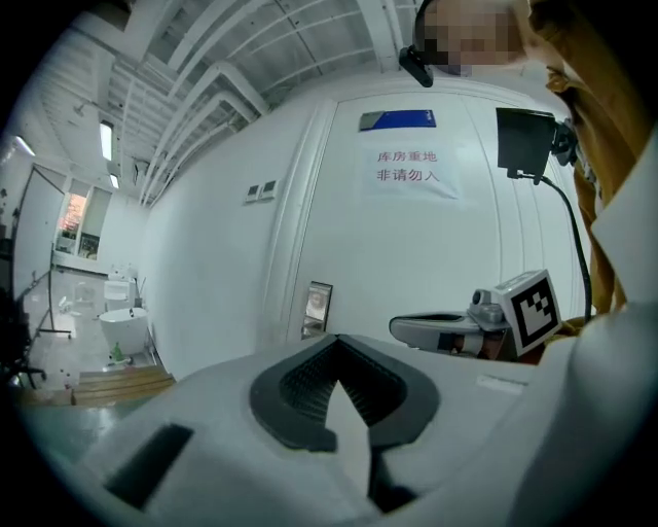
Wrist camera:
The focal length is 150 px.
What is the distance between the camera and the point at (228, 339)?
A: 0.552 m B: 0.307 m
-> A
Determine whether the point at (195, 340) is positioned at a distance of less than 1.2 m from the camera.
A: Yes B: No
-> A
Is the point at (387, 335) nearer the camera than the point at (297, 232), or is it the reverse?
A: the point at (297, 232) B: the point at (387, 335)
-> B
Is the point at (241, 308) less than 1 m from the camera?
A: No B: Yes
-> B
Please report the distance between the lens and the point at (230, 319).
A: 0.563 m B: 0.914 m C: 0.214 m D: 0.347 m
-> A
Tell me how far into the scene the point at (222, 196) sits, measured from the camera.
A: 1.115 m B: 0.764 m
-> B
